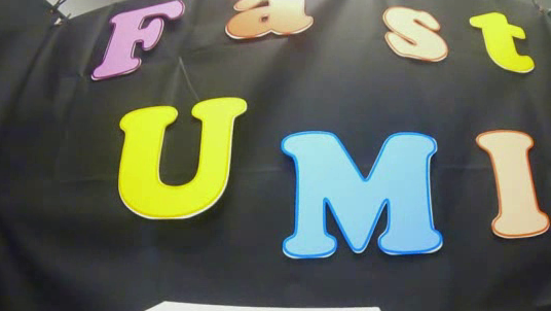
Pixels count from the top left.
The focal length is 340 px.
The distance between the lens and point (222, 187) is six hundred ninety-nine millimetres.
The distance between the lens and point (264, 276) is six hundred thirty-five millimetres.
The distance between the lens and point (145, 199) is seven hundred eight millimetres.
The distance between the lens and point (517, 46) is seven hundred ninety-three millimetres.
